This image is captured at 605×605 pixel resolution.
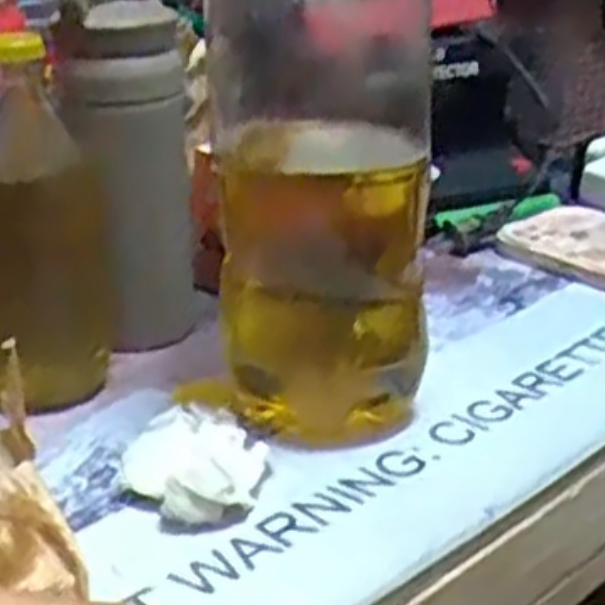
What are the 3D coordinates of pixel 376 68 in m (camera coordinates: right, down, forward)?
(0.032, -0.102, 0.504)

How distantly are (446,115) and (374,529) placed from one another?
42.0 cm

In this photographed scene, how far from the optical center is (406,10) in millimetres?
487

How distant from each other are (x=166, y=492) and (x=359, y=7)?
226 mm

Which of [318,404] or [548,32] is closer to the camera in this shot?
[318,404]

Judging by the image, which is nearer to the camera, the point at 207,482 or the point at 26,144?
the point at 207,482

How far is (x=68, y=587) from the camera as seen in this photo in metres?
0.41

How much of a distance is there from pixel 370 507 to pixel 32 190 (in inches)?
7.80

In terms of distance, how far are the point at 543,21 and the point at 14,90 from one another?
504 mm

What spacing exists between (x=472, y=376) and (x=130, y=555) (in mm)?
212

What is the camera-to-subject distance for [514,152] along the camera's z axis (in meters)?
0.81

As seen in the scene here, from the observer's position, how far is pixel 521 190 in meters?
0.82

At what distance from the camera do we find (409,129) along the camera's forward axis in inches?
20.25

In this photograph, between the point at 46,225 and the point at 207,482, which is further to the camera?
the point at 46,225

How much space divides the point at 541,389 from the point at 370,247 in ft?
0.45

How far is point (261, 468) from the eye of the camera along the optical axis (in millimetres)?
479

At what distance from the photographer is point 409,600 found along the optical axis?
437mm

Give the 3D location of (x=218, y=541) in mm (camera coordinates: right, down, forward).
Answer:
(-33, 93, 453)

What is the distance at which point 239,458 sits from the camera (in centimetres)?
48.1

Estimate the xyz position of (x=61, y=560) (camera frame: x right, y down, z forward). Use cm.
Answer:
(-8.9, 9.5, 42.6)

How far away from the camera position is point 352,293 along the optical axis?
0.50 m

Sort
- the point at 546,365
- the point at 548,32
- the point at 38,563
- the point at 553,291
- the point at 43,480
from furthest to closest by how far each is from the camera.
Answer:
1. the point at 548,32
2. the point at 553,291
3. the point at 546,365
4. the point at 43,480
5. the point at 38,563

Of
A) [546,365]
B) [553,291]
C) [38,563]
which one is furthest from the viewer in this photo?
[553,291]
